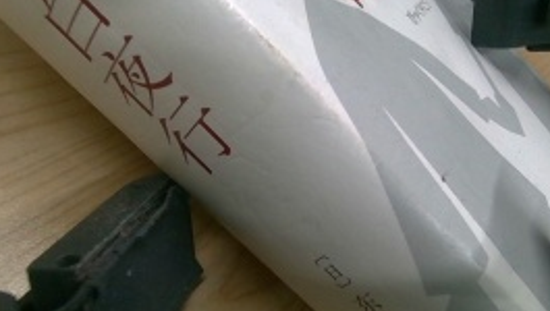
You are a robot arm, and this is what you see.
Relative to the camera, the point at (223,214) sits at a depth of 8.6 centimeters.
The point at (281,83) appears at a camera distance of 7.0 centimeters.
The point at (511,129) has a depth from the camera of 11.3 centimeters.
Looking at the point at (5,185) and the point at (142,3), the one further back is the point at (5,185).
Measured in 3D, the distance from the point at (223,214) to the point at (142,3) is 3.8 centimeters.
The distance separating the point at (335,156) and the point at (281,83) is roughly 1.5 centimeters.
